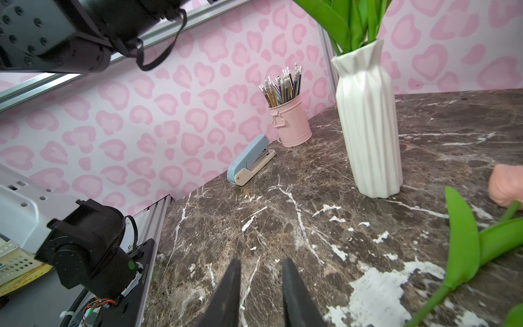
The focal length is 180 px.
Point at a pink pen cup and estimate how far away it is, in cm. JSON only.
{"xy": [289, 116], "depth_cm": 47.5}
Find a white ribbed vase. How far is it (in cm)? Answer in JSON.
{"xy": [365, 101], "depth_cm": 19.8}
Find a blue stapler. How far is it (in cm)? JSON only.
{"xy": [255, 157], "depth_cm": 47.3}
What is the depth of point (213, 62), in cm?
56.5
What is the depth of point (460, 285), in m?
0.153
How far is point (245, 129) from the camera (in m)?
0.653
